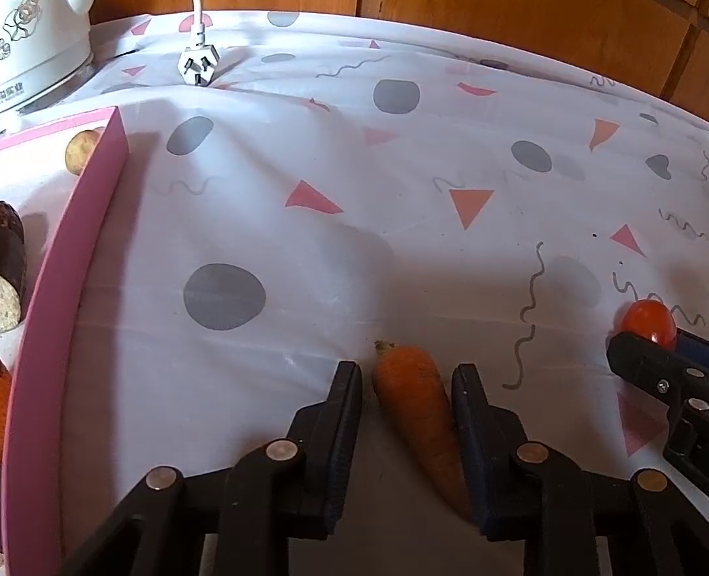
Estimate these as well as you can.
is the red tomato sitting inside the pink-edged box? no, it's over on the right side, away from the box.
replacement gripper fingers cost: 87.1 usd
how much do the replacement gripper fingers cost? 87.1 usd
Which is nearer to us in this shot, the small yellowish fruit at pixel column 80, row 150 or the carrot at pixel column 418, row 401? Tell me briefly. Going with the carrot.
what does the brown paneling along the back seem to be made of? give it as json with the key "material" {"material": "wood"}
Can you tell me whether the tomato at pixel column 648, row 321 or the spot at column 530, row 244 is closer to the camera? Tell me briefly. The tomato at pixel column 648, row 321, I think.
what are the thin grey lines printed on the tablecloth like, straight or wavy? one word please wavy
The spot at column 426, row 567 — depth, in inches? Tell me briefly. Maybe 3 inches.
